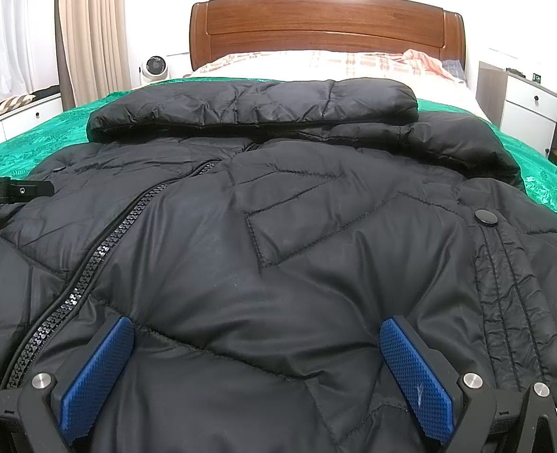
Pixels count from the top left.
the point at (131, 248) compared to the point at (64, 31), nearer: The point at (131, 248)
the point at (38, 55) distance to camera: 144.0 centimetres
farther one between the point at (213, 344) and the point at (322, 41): The point at (322, 41)
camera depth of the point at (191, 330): 9.7 centimetres
